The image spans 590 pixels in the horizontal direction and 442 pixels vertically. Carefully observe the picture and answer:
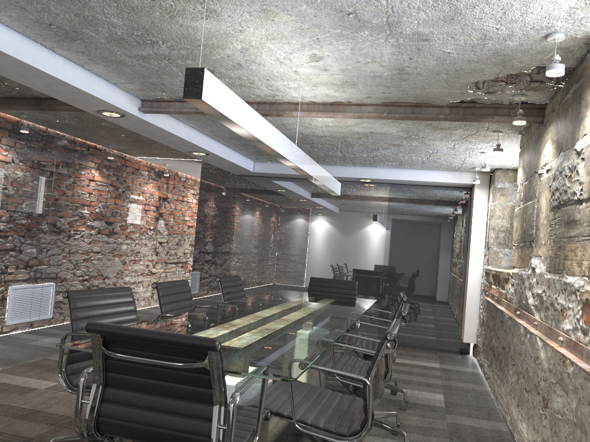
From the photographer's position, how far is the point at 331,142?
515 cm

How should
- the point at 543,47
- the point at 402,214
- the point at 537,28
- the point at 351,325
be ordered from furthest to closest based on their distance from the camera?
the point at 402,214
the point at 351,325
the point at 543,47
the point at 537,28

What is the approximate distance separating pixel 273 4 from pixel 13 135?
2.73 m

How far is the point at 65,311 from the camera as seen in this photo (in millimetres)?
4786

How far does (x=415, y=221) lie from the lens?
6657 mm

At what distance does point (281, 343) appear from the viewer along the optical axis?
2350 millimetres

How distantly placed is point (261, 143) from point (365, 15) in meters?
0.76

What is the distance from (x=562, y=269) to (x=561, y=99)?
37.8 inches

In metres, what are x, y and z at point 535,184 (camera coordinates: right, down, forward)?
(1.56, -0.24, 3.47)

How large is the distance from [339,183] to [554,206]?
2.25 meters

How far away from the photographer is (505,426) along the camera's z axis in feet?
12.2

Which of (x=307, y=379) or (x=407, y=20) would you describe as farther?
(x=307, y=379)

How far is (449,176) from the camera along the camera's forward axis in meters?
6.22

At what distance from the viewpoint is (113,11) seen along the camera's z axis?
2469 mm

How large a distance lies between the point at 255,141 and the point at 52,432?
1960mm

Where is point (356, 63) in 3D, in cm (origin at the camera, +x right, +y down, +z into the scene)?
(33, -85, 289)

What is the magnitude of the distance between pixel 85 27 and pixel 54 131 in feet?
6.68

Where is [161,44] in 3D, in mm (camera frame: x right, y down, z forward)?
(-716, -945, 2864)

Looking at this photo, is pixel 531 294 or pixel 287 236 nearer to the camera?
pixel 531 294

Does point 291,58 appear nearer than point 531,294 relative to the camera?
Yes

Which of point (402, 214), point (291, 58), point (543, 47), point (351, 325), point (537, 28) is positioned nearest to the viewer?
point (537, 28)

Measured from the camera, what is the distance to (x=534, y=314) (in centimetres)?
316

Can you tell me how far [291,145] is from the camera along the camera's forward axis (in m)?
3.10
